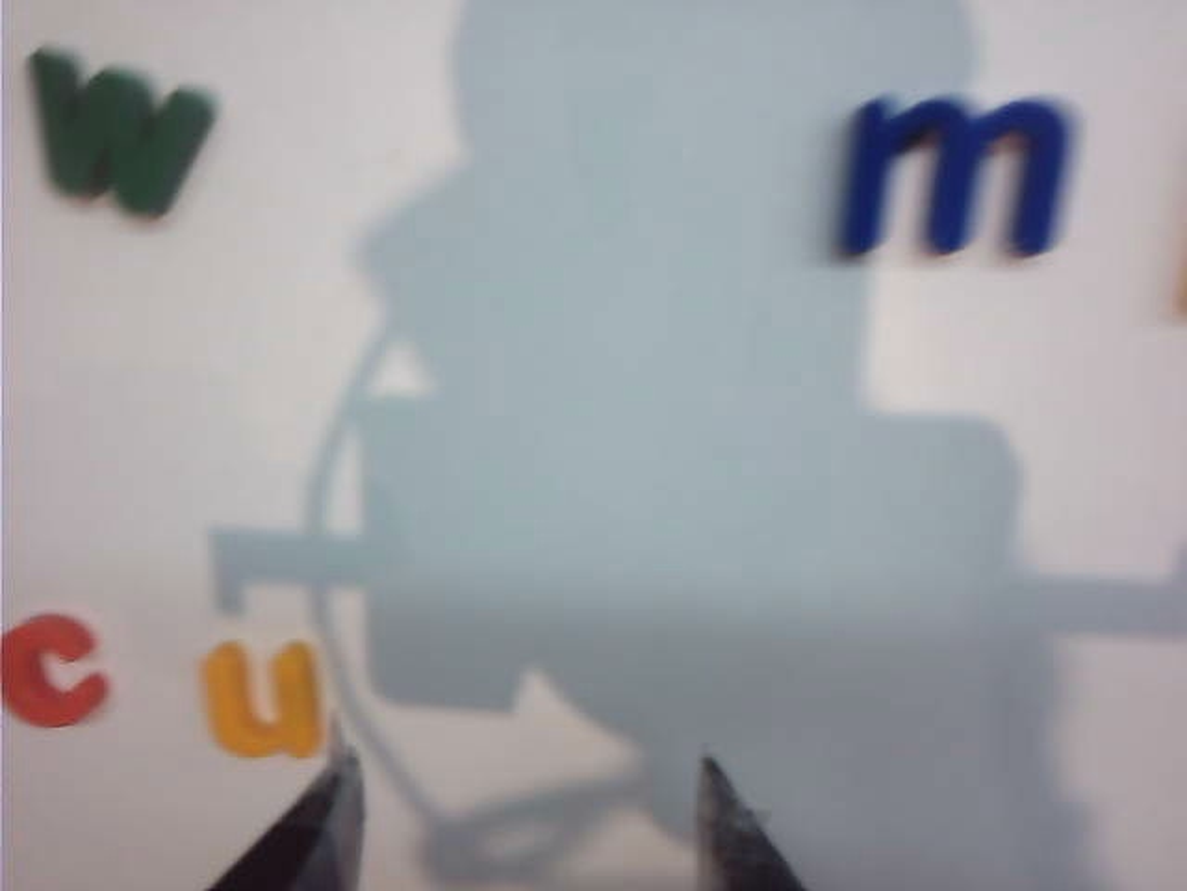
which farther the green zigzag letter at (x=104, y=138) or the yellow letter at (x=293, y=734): yellow letter
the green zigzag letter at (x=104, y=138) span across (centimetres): 2.9
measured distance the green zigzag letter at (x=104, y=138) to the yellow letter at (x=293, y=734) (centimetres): 11.9
